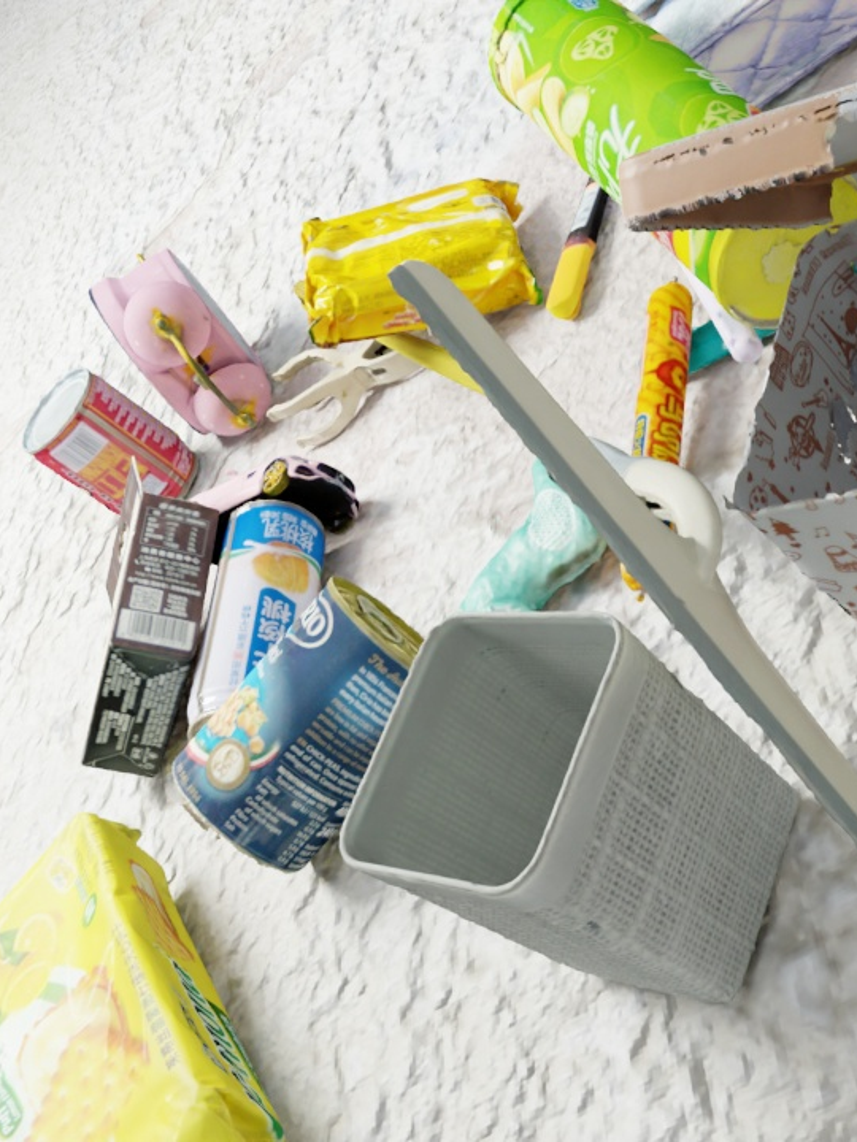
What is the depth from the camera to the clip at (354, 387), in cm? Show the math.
Edge pixels: (273, 422), (378, 341)
True size parallel to the image plane ≈ 7.8 cm
Size in the image = √((378 − 273)² + (422 − 341)²) = 133 px
Focal length ≈ 1460 px
Distance from the camera = focal length × true size ÷ size in the image = 1460 × 7.8 ÷ 133 = 85.6 cm
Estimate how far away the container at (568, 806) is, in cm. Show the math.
Edge pixels: (390, 715), (776, 887)
True size parallel to the image plane ≈ 13.6 cm
Size in the image = √((776 − 390)² + (887 − 715)²) = 423 px
Distance from the camera = focal length × true size ÷ size in the image = 1460 × 13.6 ÷ 423 = 46.9 cm
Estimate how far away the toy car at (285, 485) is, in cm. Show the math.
Edge pixels: (193, 501), (355, 486)
True size parallel to the image plane ≈ 8.9 cm
Size in the image = √((355 − 193)² + (501 − 486)²) = 163 px
Distance from the camera = focal length × true size ÷ size in the image = 1460 × 8.9 ÷ 163 = 79.7 cm
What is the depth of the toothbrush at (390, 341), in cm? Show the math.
Edge pixels: (311, 337), (480, 386)
True size parallel to the image plane ≈ 9.7 cm
Size in the image = √((480 − 311)² + (386 − 337)²) = 176 px
Distance from the camera = focal length × true size ÷ size in the image = 1460 × 9.7 ÷ 176 = 80.5 cm
